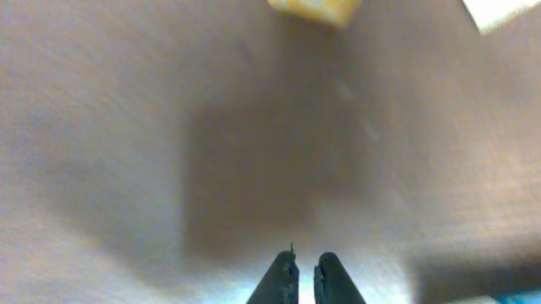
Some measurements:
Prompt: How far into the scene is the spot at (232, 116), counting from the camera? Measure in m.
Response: 0.134 meters.

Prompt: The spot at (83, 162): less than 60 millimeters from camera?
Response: no

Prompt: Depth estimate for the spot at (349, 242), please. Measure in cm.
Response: Close to 13.3 centimeters.

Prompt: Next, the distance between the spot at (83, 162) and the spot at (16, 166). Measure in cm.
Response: Approximately 2.1 centimeters.

